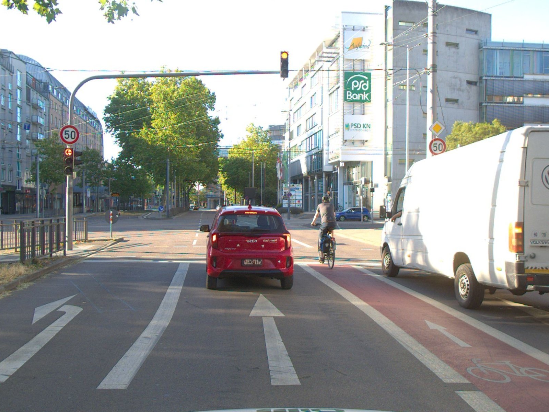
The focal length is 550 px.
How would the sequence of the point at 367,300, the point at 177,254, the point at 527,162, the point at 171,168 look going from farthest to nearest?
the point at 171,168, the point at 177,254, the point at 367,300, the point at 527,162

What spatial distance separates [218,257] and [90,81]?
415 inches

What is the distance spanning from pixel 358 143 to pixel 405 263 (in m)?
61.5

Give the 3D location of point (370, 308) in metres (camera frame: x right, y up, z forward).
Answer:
(1.44, -1.48, 8.40)

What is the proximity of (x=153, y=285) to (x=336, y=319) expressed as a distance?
13.9 ft

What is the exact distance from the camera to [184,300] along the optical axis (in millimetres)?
8886

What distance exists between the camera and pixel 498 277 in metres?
7.94

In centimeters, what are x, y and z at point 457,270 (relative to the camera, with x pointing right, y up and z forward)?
(307, -104, 934)

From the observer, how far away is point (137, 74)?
58.7 feet

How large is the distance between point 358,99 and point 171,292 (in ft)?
214

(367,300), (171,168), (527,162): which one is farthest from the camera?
(171,168)

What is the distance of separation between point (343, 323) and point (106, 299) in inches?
153

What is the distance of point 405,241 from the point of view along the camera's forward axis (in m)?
11.7

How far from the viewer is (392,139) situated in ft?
221

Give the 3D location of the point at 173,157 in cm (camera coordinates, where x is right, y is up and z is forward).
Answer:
(-1240, 571, 6816)

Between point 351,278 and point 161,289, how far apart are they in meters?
4.17

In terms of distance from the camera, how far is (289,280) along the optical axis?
10180 millimetres

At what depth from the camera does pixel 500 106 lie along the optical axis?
232 ft

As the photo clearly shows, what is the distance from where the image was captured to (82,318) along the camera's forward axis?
733 centimetres

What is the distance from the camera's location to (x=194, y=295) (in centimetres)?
934

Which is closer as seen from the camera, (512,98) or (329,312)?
(329,312)

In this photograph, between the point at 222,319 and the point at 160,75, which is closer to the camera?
the point at 222,319
